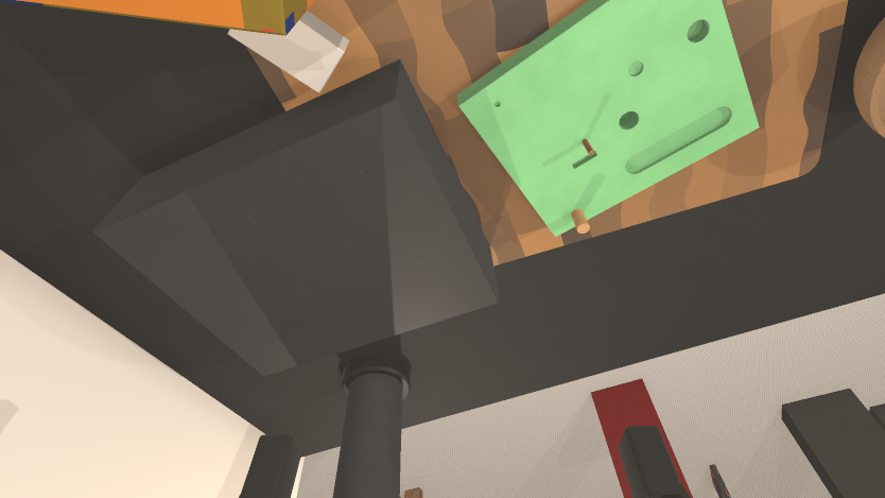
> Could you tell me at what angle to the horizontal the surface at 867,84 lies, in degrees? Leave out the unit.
84
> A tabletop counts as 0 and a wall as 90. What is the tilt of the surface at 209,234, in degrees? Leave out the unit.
0
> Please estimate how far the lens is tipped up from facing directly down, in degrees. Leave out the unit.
40
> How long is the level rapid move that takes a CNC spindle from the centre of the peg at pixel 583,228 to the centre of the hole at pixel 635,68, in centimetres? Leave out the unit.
13.3
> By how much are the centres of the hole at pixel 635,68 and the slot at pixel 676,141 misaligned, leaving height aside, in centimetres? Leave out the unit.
7.9
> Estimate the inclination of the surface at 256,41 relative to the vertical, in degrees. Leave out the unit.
90
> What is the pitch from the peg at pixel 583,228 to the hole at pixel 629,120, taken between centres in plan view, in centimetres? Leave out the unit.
9.5
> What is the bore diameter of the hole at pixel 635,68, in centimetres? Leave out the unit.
1.1
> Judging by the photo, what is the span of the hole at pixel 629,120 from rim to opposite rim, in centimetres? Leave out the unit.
1.6
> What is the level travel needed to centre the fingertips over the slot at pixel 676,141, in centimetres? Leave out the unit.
20.8
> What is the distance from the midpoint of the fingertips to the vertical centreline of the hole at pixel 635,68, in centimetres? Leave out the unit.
14.8
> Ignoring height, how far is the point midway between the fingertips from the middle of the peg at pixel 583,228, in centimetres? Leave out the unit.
18.4
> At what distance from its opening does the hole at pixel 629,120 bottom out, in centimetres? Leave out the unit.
2.0
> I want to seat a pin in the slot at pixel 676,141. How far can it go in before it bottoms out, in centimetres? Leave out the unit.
0.4
